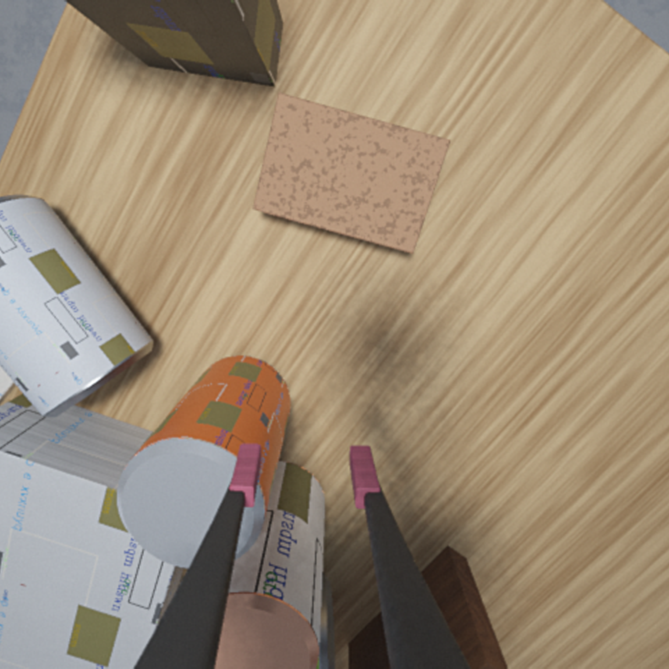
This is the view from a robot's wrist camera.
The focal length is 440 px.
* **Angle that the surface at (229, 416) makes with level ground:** 90 degrees
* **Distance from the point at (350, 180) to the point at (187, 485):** 17 cm
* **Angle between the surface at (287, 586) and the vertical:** 0 degrees
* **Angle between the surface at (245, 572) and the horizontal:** 90 degrees
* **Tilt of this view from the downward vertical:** 15 degrees
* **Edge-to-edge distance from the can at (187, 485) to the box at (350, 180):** 9 cm
